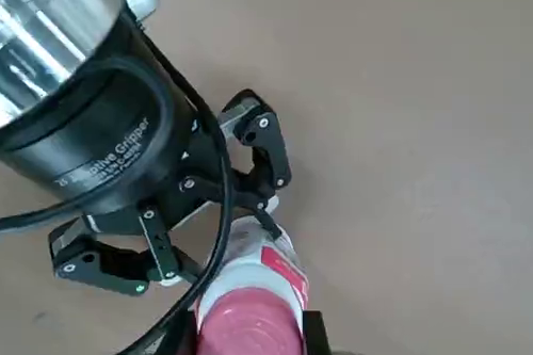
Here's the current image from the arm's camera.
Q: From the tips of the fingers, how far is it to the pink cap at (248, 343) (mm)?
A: Distance is 9 mm.
